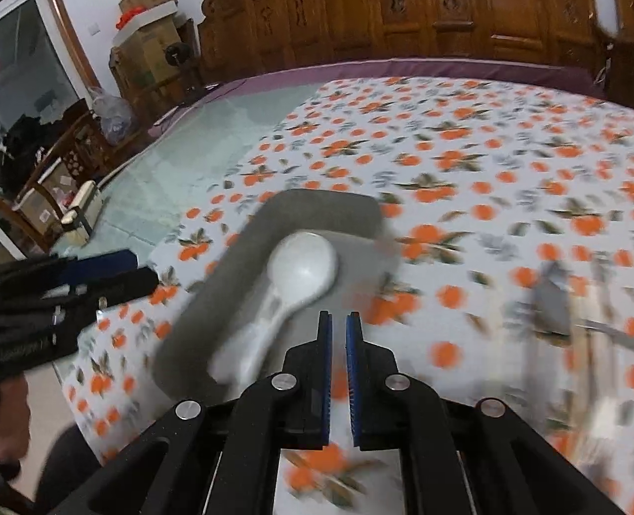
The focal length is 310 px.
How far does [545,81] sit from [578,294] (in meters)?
0.890

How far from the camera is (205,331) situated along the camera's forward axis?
0.245m

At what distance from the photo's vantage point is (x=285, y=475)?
0.170 meters

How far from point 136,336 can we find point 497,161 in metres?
0.463

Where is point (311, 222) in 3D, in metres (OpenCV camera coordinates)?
(-0.006, -0.034, 0.302)

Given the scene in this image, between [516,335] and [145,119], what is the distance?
193.8cm

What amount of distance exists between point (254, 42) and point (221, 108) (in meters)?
0.916

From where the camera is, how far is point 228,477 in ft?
0.161

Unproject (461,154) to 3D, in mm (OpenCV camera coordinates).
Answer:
(175, -125, 329)

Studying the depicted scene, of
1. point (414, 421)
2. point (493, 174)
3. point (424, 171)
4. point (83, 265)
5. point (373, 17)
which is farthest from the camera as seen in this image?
point (373, 17)

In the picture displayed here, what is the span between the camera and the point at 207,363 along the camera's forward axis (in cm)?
24.6

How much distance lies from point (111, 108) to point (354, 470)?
2.087 m

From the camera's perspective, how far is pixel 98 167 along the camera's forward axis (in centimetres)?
114.0

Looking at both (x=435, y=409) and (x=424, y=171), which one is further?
(x=424, y=171)

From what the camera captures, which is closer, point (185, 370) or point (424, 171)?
point (185, 370)

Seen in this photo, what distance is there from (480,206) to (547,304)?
12.2 centimetres

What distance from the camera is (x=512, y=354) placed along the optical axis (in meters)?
0.176

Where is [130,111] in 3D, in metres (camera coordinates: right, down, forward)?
(-1.157, -0.867, 1.460)

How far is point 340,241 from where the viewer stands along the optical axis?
0.950 feet

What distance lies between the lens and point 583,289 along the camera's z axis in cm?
17.8

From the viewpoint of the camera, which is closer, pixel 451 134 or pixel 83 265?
pixel 83 265

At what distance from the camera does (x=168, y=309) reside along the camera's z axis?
1.008 ft

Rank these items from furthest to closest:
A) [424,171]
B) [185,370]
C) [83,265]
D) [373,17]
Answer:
[373,17], [424,171], [185,370], [83,265]
